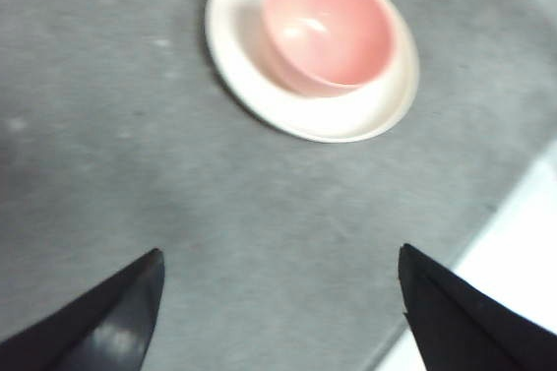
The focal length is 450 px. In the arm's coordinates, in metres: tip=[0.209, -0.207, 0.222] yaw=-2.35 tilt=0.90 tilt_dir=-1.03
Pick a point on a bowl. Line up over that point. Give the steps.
Bowl: at (327, 19)
Where the gripper would land: (192, 341)
Error right in the image ≈ 0.097 m
Error up in the image ≈ 0.282 m
Image right, in the arm's axes = (cos(yaw), sin(yaw)) = (cos(-2.35), sin(-2.35)) = (-0.703, -0.711)
Image up, in the arm's axes = (-sin(yaw), cos(yaw)) = (0.711, -0.703)
Move = error right · image right + error up · image up = 0.097 · (-0.703, -0.711) + 0.282 · (0.711, -0.703) = (0.132, -0.267) m
Target = tip + move = (0.209, -0.207) + (0.132, -0.267) = (0.341, -0.474) m
Length of the move = √(0.132² + (-0.267)²) = 0.298 m
Lined up already (within 0.02 m)? 0.298 ≥ 0.02, so no
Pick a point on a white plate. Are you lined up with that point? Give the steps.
White plate: at (361, 114)
Where the gripper would land: (192, 341)
Error right in the image ≈ 0.138 m
Error up in the image ≈ 0.200 m
Image right, in the arm's axes = (cos(yaw), sin(yaw)) = (cos(-2.35), sin(-2.35)) = (-0.703, -0.711)
Image up, in the arm's axes = (-sin(yaw), cos(yaw)) = (0.711, -0.703)
Move = error right · image right + error up · image up = 0.138 · (-0.703, -0.711) + 0.200 · (0.711, -0.703) = (0.045, -0.239) m
Target = tip + move = (0.209, -0.207) + (0.045, -0.239) = (0.254, -0.446) m
Length of the move = √(0.045² + (-0.239)²) = 0.243 m
Lined up (within 0.02 m)? 0.243 ≥ 0.02, so no
